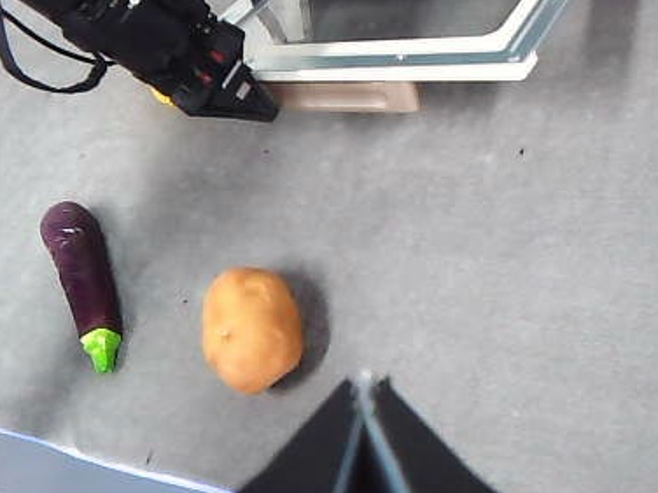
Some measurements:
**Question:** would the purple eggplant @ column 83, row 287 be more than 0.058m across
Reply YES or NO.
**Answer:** NO

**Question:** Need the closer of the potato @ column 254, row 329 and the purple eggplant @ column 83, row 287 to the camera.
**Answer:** the potato

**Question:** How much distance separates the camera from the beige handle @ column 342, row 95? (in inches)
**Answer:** 22in

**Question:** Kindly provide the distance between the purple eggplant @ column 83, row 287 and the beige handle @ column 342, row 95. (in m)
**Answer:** 0.25m

